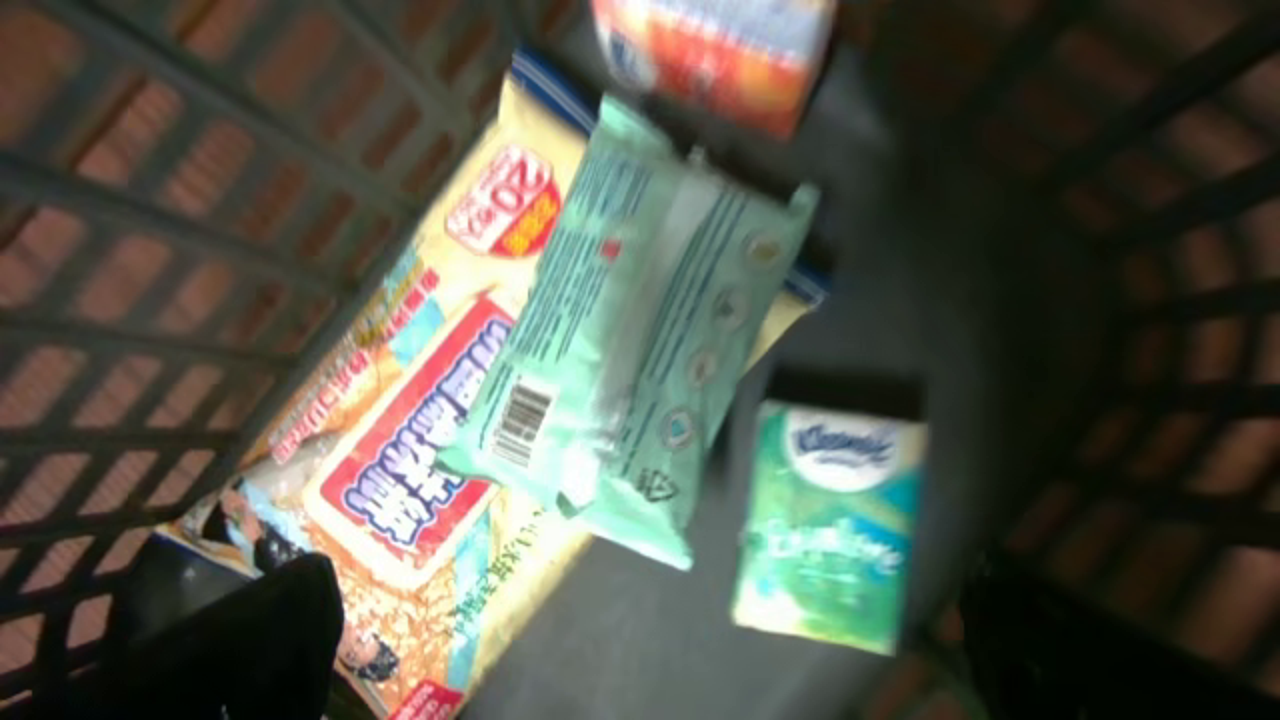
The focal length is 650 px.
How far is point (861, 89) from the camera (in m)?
0.23
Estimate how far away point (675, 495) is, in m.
0.19
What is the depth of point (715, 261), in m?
0.19
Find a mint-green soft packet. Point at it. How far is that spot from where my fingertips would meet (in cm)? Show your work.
Where the fingertips would meet: at (639, 591), depth: about 9.5 cm
Mint-green soft packet: at (607, 391), depth: about 18.7 cm
Forward = object depth - fingertip depth = 18.7 - 9.5 = 9.2 cm
Right of the fingertips: about -1.0 cm
Down from the fingertips: about -2.5 cm
Total distance = sqrt(forward^2 + right^2 + down^2) = sqrt(9.2^2 + (-1.0)^2 + (-2.5)^2) = 9.6 cm
